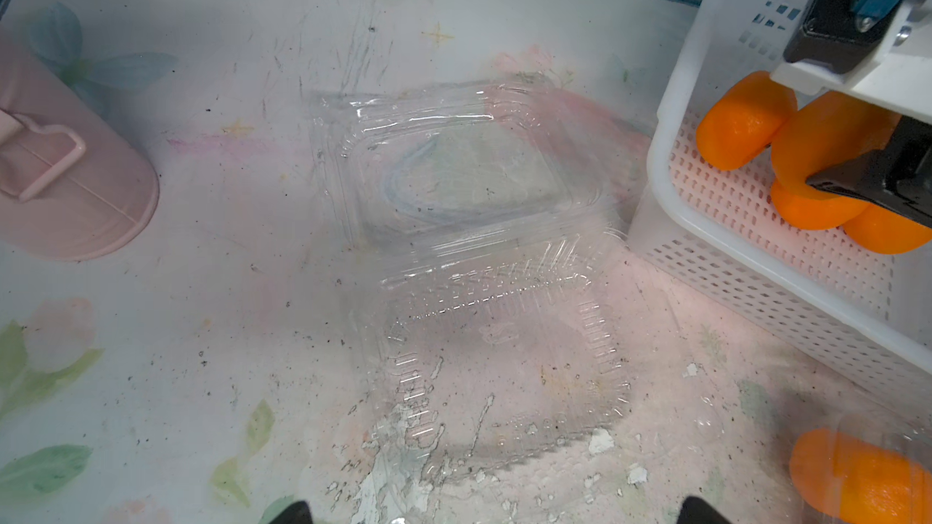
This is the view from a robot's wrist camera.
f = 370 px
How far does the hand need to go straight ahead to be even with the pink cup, in m? About 0.15 meters
Is the pink cup left or right of the robot hand? Left
